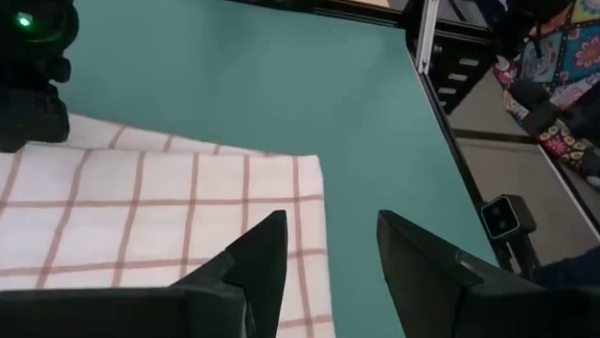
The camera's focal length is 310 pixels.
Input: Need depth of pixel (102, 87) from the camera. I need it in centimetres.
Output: 38.1 cm
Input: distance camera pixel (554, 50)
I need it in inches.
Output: 84.9 in
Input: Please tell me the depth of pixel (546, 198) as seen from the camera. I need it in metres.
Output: 1.718 m
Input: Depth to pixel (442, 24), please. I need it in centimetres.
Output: 66.0 cm
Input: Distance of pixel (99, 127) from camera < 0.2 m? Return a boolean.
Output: false
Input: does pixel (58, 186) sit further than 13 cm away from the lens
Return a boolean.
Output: true
